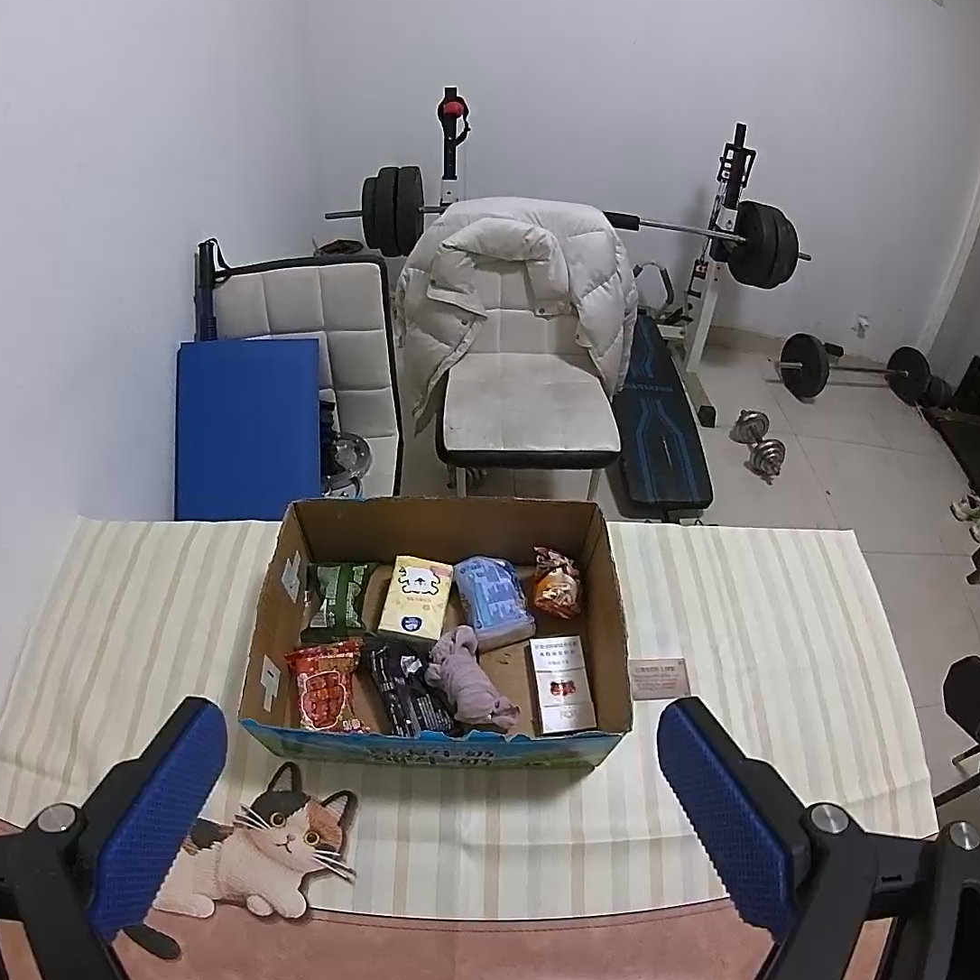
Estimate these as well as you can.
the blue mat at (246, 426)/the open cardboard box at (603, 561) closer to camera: the open cardboard box
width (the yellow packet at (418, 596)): 0.06 metres
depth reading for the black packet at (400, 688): 0.53 metres
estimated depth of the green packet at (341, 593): 0.57 metres
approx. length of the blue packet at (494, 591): 0.10 metres
